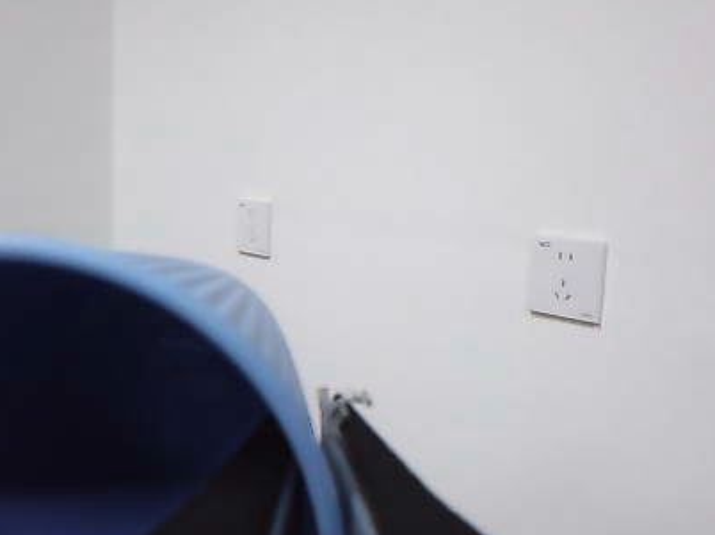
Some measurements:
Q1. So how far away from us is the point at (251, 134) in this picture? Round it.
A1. 113cm.

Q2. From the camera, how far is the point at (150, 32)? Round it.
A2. 121cm.

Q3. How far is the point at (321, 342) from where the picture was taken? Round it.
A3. 111cm.

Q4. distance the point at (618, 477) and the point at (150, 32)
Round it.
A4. 90cm.

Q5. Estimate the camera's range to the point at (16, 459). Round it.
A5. 16cm.

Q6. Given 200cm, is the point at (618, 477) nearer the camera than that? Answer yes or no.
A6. Yes.

